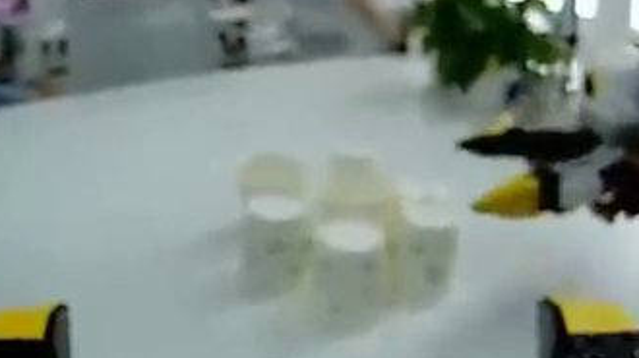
Is the cup at [349, 254] small enough across to fit a 140 mm opening?
yes
For my depth test, please say which of the cup at [349, 254] and the green potted plant at [477, 33] is the farther object.
the green potted plant
In three-dimensional space, how far apart are the green potted plant at [477, 33] and the cup at [349, 254]?
approx. 623 mm
